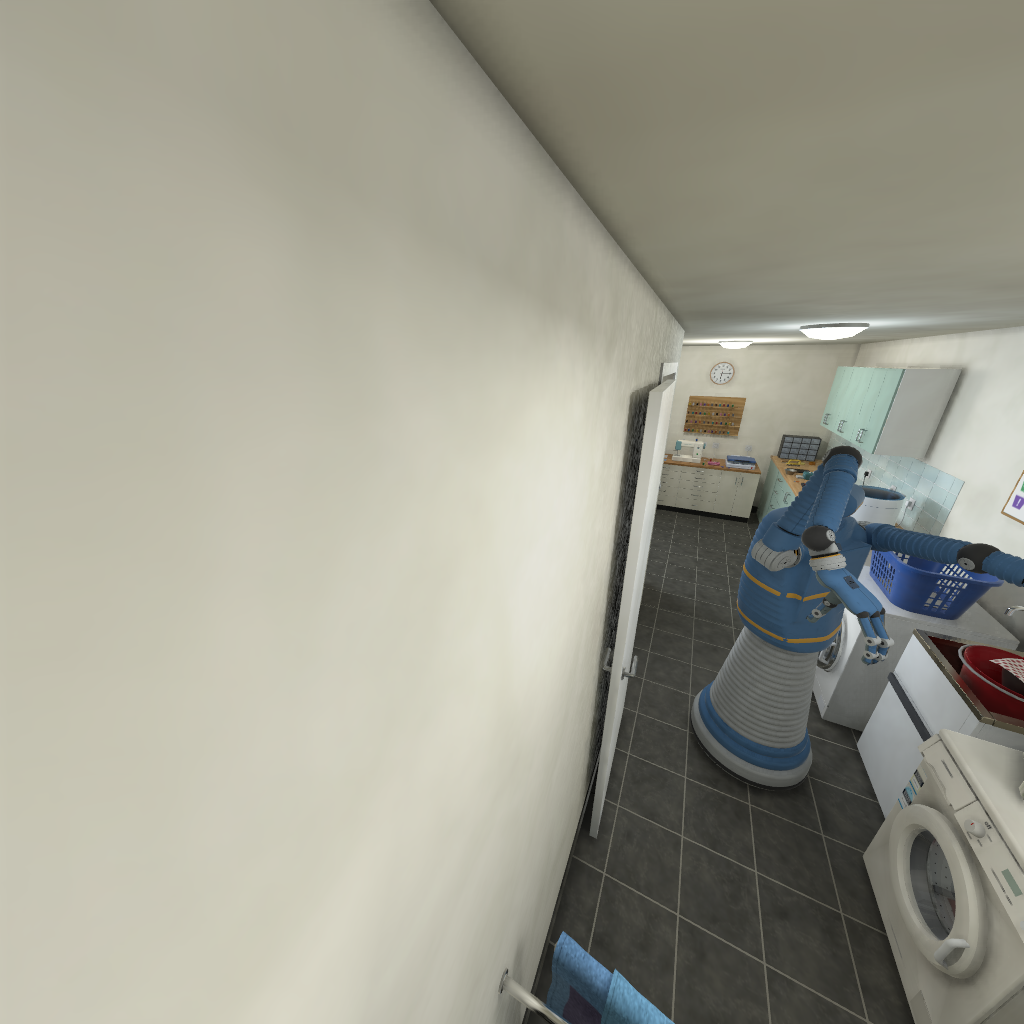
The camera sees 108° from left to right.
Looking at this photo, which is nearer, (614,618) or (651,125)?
(651,125)

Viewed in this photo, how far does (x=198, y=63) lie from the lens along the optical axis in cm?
13.4

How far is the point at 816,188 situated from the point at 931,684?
7.517 feet

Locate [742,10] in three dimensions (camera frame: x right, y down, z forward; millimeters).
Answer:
(139, -303, 225)

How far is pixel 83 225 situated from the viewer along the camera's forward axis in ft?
0.383

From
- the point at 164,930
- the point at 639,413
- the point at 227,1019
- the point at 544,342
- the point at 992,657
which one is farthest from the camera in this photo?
the point at 992,657

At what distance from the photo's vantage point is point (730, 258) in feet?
2.516

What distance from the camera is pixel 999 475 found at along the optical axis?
2149 mm

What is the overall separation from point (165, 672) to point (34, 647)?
4.3 cm

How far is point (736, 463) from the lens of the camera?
5056 mm

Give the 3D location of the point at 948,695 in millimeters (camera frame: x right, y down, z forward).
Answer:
(1856, 780, 1581)

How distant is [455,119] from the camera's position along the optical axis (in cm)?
25.5

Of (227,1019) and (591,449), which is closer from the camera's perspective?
(227,1019)

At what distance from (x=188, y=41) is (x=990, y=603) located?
3.422m

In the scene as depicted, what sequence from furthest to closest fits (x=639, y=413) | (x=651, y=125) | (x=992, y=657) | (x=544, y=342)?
(x=992, y=657) → (x=639, y=413) → (x=544, y=342) → (x=651, y=125)

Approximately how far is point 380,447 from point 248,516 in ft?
0.293

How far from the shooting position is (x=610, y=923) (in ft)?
4.932

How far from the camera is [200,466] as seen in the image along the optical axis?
0.155 metres

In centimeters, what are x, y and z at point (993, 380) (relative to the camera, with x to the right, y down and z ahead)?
(301.0, -82.2, 232.5)

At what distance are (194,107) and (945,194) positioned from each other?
0.786 m

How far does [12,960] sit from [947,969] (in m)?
2.214

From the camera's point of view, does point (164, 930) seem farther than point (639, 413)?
No

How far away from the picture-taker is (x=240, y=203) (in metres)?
0.153
